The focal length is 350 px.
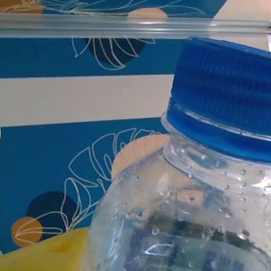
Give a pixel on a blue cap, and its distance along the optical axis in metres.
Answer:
[250,111], 0.073 metres

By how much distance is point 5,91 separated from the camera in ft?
2.717

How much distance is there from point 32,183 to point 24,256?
757 mm

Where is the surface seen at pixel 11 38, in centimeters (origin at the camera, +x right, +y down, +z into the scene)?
(-28.4, -22.5, 84.6)

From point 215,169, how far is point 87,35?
2.781 feet

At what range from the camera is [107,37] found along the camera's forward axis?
889 mm

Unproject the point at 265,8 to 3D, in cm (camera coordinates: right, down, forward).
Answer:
(34.6, -33.8, 87.5)

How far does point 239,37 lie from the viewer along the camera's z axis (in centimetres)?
94.6

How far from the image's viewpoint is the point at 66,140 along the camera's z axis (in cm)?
83.7

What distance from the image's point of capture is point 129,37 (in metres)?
0.900

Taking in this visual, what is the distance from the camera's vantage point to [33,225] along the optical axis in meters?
0.795

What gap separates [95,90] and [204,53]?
805 mm

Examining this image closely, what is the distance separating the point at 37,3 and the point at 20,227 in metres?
0.481

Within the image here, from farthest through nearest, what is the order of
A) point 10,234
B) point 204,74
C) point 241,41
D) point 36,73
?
point 241,41 → point 36,73 → point 10,234 → point 204,74

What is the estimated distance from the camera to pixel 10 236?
0.783 m

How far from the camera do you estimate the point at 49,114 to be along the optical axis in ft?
2.751

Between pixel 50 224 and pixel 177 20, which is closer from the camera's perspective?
pixel 50 224

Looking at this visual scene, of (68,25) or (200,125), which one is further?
(68,25)
